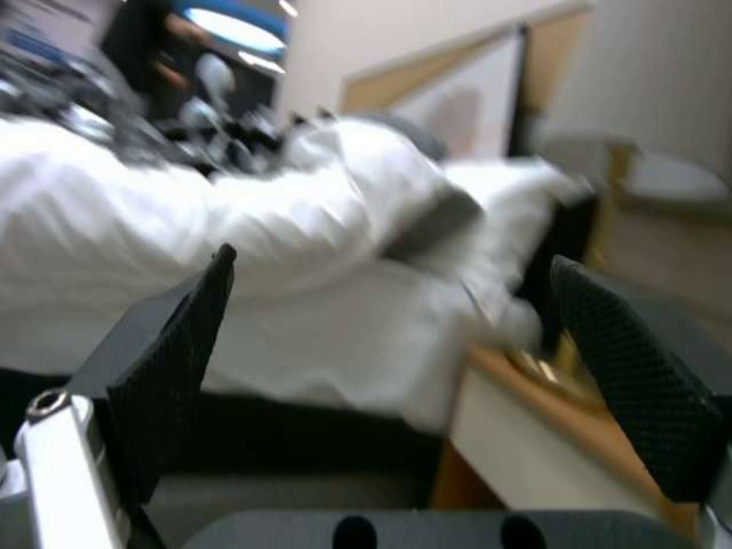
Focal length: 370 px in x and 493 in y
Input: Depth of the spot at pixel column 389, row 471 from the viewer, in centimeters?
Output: 79.0 centimeters
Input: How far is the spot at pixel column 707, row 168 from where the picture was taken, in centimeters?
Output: 52.3 centimeters
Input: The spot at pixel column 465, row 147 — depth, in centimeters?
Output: 111.7 centimeters
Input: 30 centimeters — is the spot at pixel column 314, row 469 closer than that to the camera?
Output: Nope
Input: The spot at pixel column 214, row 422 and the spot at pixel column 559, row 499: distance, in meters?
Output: 0.534 meters
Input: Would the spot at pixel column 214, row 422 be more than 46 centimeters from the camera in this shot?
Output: Yep
